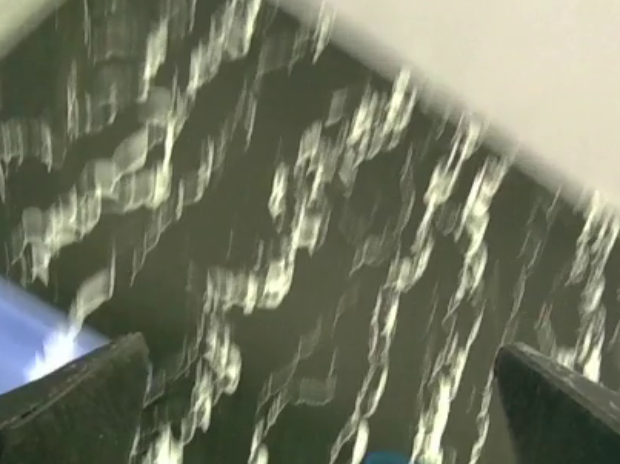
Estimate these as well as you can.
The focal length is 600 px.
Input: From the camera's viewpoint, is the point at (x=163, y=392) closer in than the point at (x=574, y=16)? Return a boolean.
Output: True
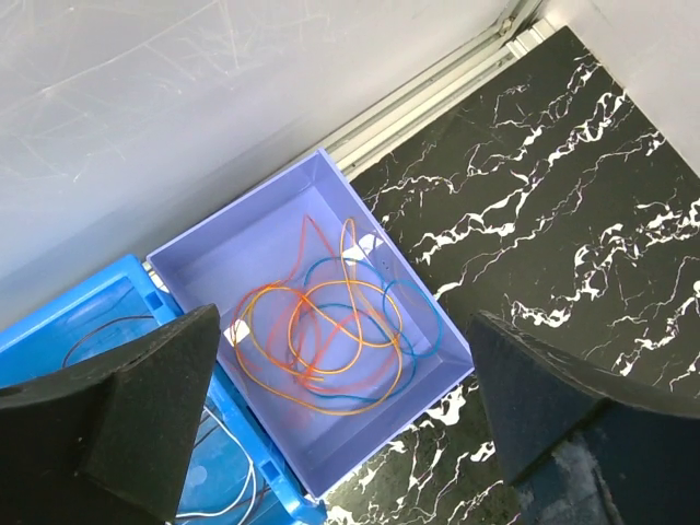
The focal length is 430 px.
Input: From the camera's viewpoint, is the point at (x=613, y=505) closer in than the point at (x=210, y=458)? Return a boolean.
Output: True
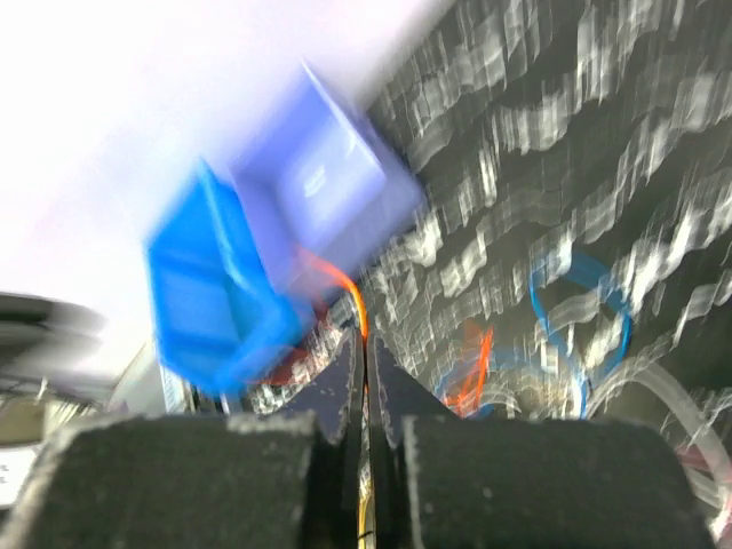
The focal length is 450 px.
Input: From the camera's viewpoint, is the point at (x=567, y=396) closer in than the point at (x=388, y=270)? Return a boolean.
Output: True
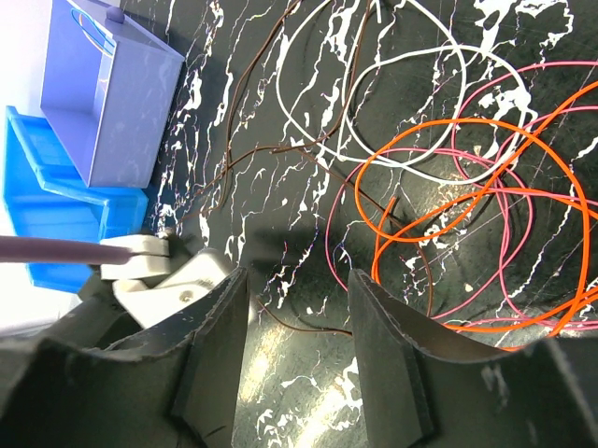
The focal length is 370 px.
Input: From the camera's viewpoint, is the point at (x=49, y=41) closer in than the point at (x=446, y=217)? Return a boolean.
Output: False
